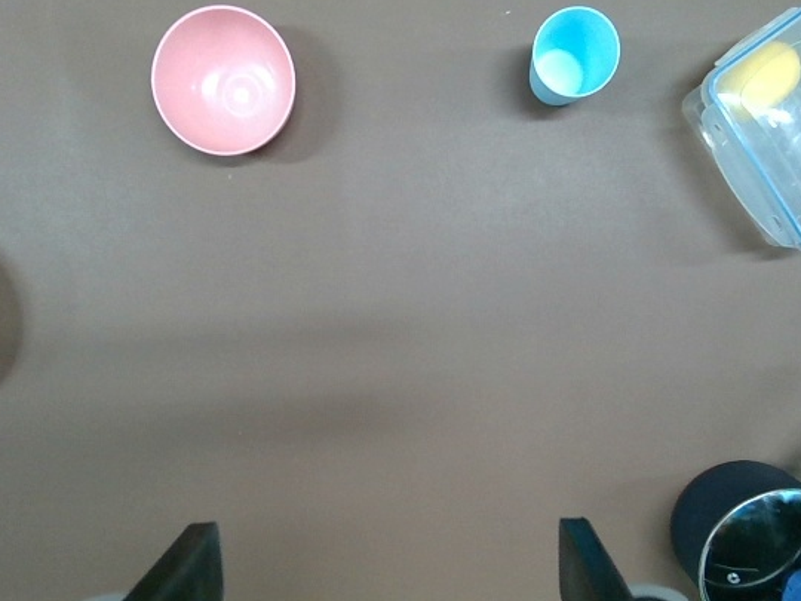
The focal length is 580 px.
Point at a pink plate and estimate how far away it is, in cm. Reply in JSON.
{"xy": [221, 71], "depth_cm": 57.1}
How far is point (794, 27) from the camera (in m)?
0.509
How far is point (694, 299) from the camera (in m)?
0.603
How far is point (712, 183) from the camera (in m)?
0.587
